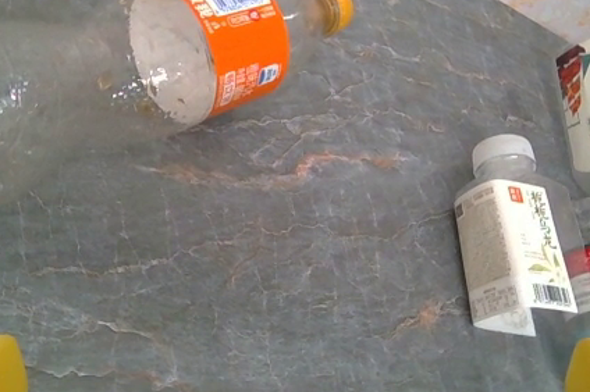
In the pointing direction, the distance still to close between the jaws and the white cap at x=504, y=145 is 10.5 inches.
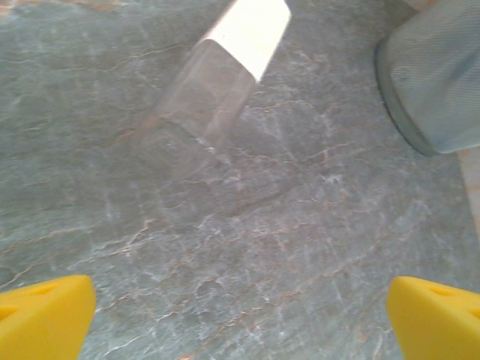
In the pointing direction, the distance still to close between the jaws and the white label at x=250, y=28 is 6.4 inches.
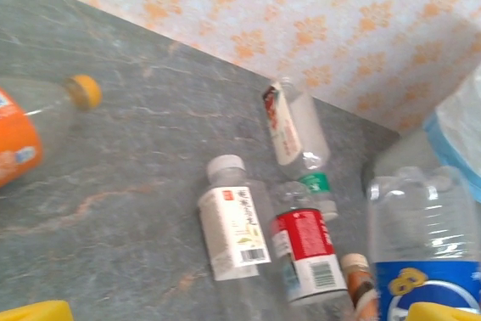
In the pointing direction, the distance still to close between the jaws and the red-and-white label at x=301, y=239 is 8.7 inches.
